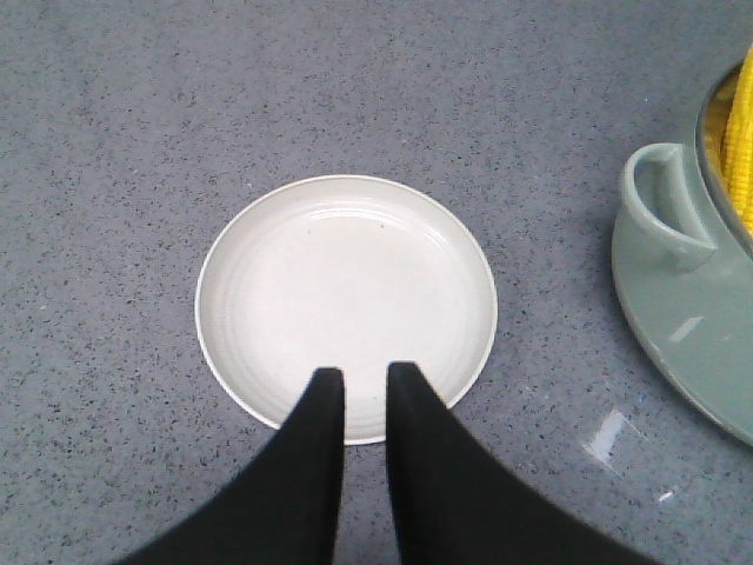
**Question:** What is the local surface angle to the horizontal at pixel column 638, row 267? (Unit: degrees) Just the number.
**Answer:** 89

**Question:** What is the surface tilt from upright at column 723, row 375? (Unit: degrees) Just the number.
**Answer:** 4

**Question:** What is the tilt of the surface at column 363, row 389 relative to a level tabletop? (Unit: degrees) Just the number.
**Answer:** 5

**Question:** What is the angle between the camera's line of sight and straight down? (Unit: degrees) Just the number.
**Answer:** 30

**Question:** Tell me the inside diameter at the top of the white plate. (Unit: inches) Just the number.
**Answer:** 7

